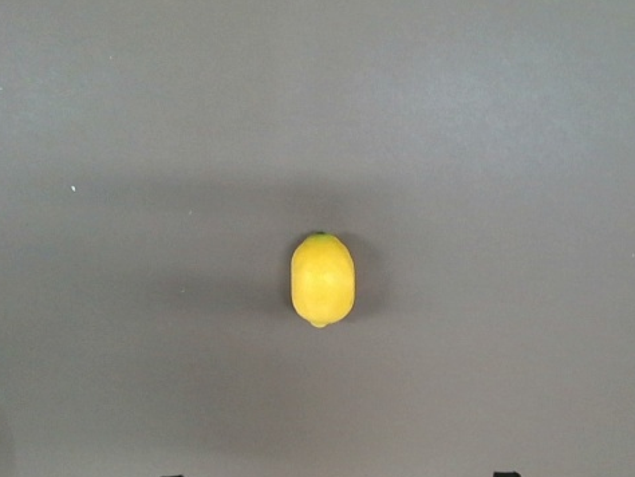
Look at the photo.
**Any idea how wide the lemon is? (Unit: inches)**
Approximately 2.3 in.

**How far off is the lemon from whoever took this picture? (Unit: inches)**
18.7 in from the camera.

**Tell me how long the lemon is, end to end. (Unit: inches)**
Roughly 3.5 in.

